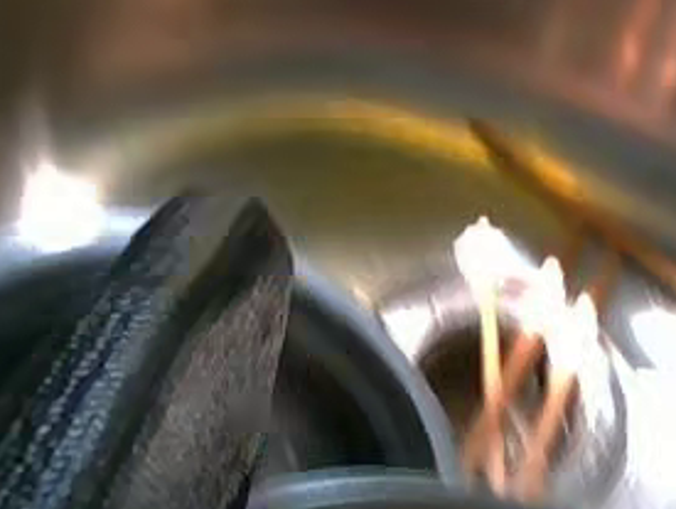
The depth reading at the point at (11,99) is 37.2 cm.
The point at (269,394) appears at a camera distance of 9.9 cm.
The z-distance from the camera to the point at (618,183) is 43.4 cm.
